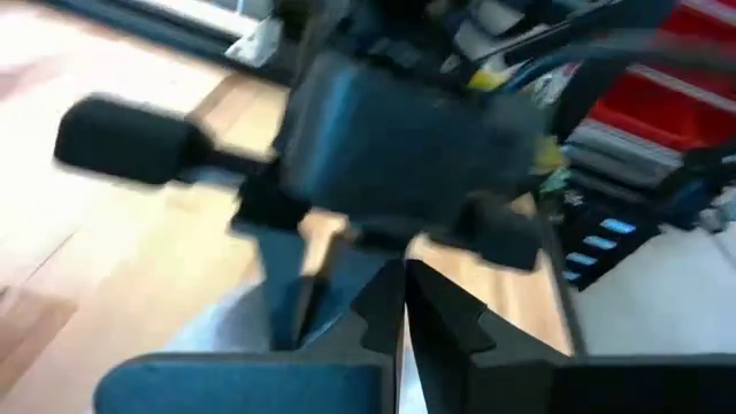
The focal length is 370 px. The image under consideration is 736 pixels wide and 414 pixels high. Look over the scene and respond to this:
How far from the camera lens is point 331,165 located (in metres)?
0.101

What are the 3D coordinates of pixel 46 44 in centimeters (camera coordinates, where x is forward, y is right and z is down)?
(39.8, -35.1, -18.0)

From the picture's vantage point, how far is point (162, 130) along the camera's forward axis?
0.443 feet

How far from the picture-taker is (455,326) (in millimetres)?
67

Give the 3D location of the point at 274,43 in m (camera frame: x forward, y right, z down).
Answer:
(0.481, -0.126, -0.218)

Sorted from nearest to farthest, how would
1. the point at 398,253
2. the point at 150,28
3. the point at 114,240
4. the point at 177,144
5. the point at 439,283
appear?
the point at 439,283
the point at 177,144
the point at 398,253
the point at 114,240
the point at 150,28

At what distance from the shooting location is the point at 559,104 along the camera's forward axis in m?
0.467

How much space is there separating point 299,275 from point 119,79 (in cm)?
37.3

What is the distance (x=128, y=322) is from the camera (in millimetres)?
242

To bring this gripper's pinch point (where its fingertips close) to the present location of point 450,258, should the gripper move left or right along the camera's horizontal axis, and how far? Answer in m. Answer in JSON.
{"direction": "right", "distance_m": 0.069}

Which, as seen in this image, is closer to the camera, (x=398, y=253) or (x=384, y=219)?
(x=384, y=219)

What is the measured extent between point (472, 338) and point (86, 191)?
341 mm

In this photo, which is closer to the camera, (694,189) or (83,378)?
(83,378)

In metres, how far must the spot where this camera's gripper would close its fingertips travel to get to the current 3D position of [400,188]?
0.026

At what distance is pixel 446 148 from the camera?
0.105 meters

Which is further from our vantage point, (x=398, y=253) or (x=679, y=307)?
(x=679, y=307)

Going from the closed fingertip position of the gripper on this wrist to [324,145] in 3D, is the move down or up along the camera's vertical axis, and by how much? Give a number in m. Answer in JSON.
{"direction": "up", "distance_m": 0.037}

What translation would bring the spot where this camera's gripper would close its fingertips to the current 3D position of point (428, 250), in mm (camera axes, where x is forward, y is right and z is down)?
(264, 47, 20)

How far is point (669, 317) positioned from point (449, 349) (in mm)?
1967

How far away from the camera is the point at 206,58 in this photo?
0.476 meters

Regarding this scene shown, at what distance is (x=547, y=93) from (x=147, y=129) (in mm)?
463

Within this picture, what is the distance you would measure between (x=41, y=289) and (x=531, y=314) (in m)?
0.391

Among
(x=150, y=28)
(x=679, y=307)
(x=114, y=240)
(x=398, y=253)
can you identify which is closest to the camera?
(x=398, y=253)

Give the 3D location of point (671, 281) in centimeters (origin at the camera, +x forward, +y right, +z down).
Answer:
(169.8, 138.3, 32.4)

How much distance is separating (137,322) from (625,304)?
5.773 ft

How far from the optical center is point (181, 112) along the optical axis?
394 millimetres

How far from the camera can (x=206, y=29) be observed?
19.49 inches
